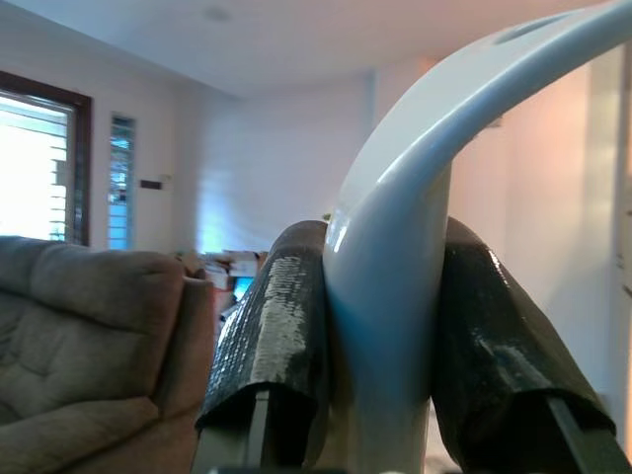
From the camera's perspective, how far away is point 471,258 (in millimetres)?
71

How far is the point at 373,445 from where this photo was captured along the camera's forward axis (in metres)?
0.077

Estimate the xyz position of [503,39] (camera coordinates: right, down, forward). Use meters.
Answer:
(0.032, -0.033, 0.069)

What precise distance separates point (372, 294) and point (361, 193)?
0.053ft

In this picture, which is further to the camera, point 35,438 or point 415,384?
point 35,438

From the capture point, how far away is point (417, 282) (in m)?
0.063

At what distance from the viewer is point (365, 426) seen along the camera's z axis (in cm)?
7.5

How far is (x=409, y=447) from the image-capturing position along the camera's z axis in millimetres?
78

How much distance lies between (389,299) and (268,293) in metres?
0.019

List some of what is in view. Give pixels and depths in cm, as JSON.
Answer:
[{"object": "grip", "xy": [395, 286], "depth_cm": 6.3}]

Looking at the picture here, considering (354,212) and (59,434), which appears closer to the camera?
(354,212)

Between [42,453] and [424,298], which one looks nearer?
[424,298]

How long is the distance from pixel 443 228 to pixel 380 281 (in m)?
0.013

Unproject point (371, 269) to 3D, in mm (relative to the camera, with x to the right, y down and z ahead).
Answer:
(9, 6, 62)

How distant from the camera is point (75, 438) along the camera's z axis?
0.884 m

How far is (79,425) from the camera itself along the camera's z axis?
2.968 feet

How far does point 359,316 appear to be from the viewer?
65 mm

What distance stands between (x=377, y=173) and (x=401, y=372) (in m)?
0.035
